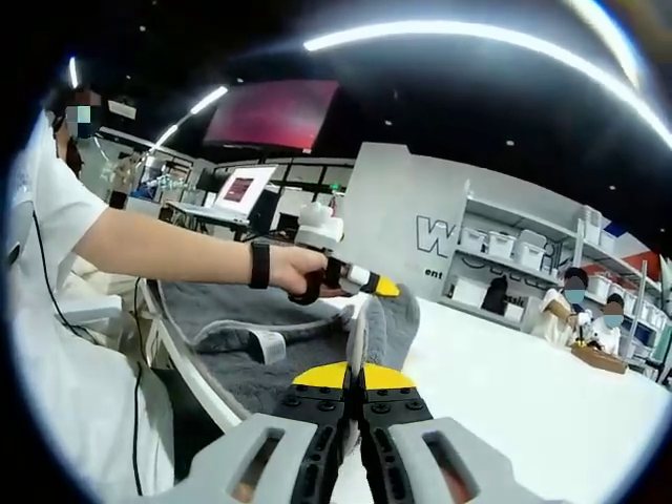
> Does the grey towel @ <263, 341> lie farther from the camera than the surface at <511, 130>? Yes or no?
No
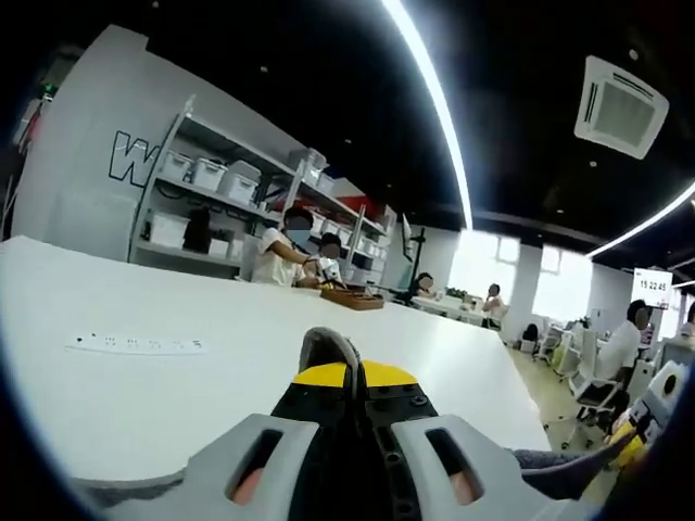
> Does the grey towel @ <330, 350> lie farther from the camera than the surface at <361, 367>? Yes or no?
Yes
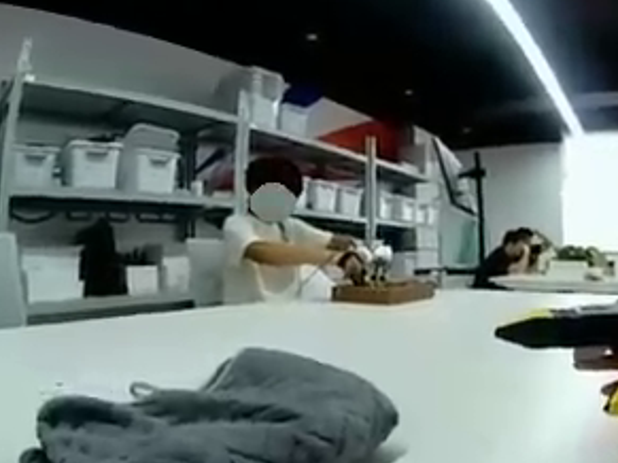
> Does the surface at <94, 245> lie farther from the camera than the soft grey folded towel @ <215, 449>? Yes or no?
Yes
